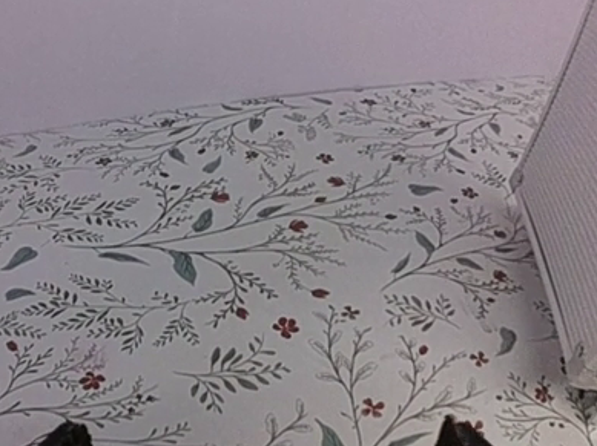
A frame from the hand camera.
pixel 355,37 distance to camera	595 mm
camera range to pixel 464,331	343 mm
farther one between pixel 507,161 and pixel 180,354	pixel 507,161
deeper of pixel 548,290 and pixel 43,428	pixel 548,290
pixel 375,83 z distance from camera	648 mm
